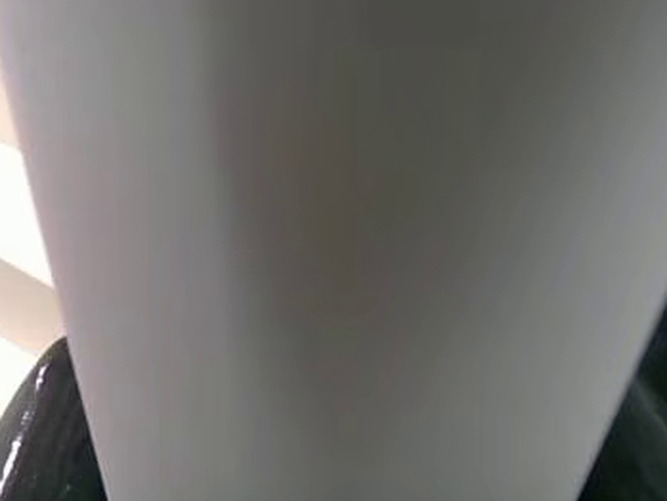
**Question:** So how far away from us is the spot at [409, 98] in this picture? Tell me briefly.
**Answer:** Somewhere near 0.048 meters.

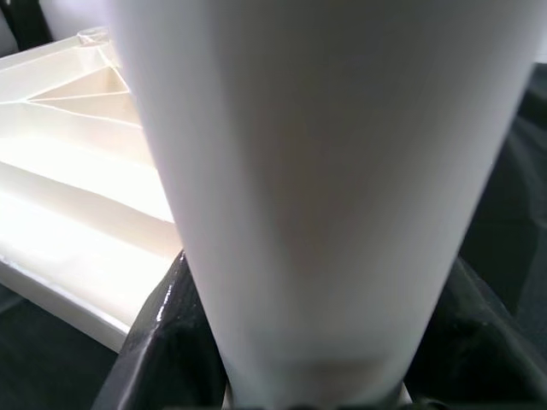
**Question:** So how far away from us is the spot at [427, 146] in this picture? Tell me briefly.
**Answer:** Somewhere near 0.048 meters.

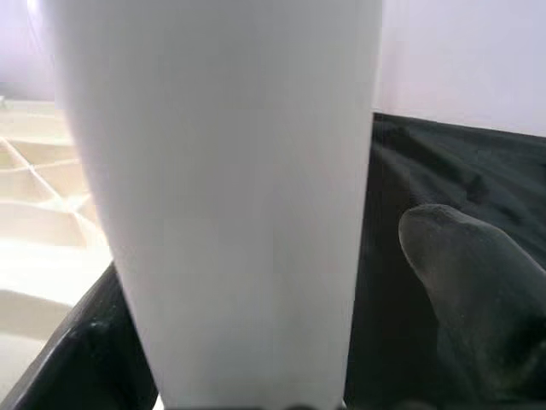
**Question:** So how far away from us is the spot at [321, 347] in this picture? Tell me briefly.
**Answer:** Somewhere near 0.065 meters.

